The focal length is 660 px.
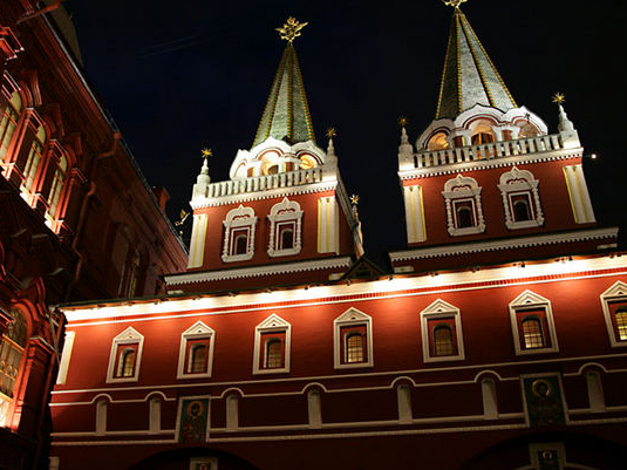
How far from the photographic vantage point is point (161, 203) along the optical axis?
35.8m

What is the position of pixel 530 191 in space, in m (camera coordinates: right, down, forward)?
(8.19, -1.64, 25.46)

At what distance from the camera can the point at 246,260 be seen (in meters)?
27.0

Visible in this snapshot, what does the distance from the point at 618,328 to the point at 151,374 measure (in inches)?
500

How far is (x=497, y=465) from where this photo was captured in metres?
16.4

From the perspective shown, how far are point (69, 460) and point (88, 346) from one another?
11.1 feet

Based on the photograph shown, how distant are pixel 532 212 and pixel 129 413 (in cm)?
1597

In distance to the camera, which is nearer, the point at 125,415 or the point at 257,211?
the point at 125,415

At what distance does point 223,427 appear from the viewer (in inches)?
703

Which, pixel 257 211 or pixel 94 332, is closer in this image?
pixel 94 332

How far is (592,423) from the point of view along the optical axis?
16.1 meters

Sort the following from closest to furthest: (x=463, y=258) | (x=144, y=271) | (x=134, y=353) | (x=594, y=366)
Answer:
(x=594, y=366)
(x=134, y=353)
(x=463, y=258)
(x=144, y=271)

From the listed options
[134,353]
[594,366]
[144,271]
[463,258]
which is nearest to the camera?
[594,366]

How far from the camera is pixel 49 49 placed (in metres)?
23.4

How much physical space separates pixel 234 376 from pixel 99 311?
5056mm

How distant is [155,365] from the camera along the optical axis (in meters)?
19.2

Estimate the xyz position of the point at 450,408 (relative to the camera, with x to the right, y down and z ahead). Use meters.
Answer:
(3.46, 4.39, 16.92)

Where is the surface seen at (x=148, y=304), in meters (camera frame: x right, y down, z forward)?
(-5.06, 2.12, 20.08)

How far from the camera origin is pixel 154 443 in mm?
17941

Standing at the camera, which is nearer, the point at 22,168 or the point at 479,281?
the point at 479,281

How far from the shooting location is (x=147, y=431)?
59.5 feet

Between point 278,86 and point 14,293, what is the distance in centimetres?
1911

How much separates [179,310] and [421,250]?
30.7 feet
